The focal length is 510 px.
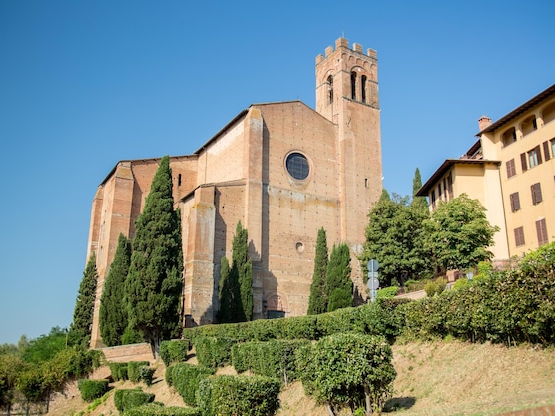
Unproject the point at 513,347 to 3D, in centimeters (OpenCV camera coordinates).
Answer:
(450, 266, 973)

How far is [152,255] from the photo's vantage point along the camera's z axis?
24744mm

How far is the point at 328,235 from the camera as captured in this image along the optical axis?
117 feet

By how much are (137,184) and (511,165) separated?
25.0 meters

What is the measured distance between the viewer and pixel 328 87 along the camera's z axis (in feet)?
132

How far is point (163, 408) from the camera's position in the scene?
36.1ft

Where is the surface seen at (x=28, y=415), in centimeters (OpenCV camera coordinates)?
(-1257, 1048, 2604)

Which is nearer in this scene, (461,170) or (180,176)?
(461,170)

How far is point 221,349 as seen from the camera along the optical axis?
60.7 ft

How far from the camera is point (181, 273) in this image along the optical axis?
2545cm

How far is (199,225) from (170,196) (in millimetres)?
4556

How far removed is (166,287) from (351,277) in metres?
14.7

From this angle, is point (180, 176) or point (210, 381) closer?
point (210, 381)

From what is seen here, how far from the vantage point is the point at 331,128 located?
38205 millimetres

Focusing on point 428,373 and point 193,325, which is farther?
point 193,325

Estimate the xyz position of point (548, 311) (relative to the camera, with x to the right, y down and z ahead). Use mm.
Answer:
(4561, 1747, 8580)

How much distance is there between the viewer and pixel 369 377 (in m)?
8.58

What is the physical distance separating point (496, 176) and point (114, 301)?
72.1 ft

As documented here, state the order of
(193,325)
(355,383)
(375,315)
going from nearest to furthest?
1. (355,383)
2. (375,315)
3. (193,325)

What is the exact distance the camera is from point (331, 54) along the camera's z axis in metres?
40.1

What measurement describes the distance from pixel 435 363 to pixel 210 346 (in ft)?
33.0

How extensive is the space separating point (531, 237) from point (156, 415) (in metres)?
19.1

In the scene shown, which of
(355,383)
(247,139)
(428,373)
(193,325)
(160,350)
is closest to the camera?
(355,383)
